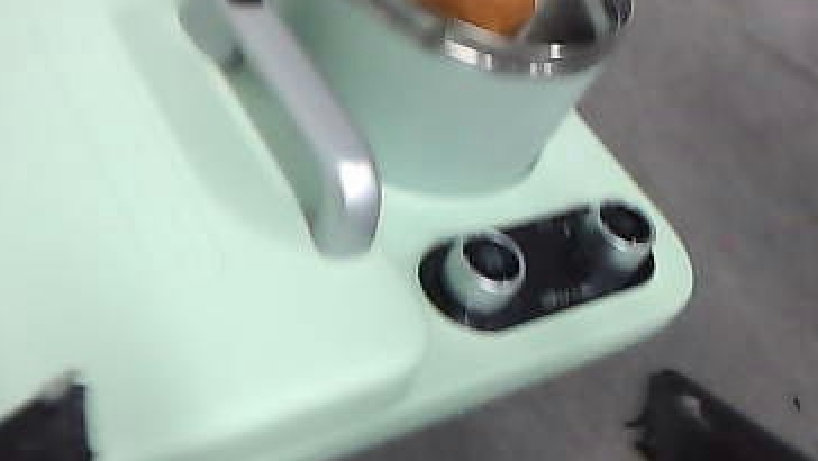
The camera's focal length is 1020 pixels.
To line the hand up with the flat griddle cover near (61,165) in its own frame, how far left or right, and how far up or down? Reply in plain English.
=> The gripper should go 11.3 cm to the left and 6.1 cm down.
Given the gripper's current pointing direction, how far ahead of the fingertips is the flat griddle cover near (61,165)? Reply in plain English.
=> 24.5 cm or so.
